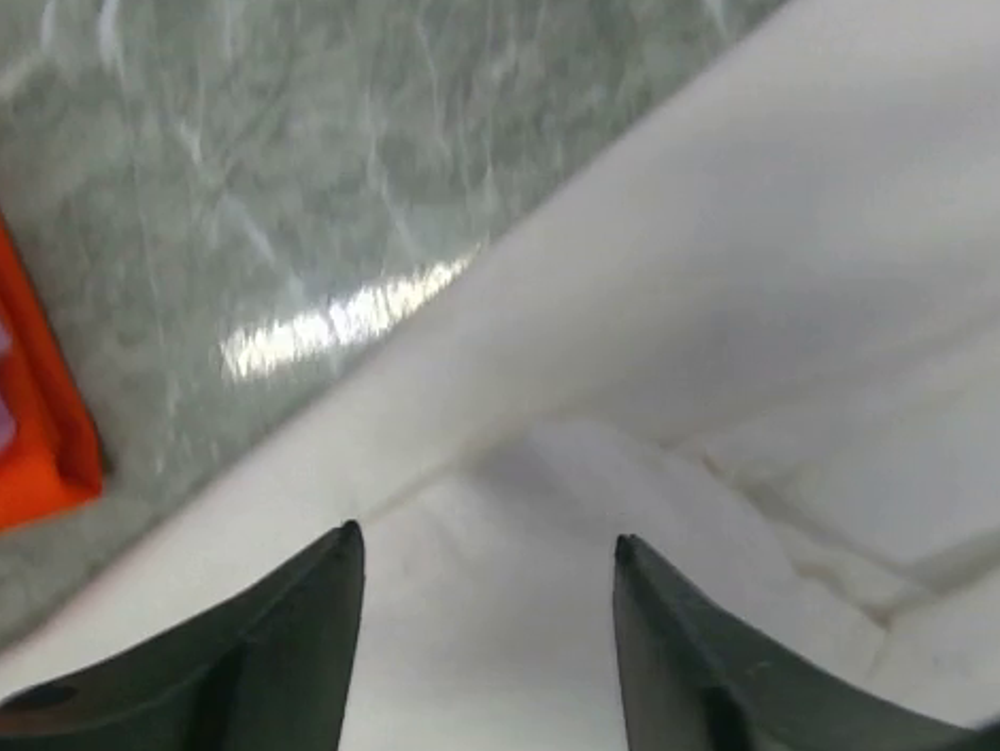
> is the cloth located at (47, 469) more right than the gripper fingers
No.
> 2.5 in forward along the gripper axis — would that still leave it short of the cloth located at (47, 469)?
No.
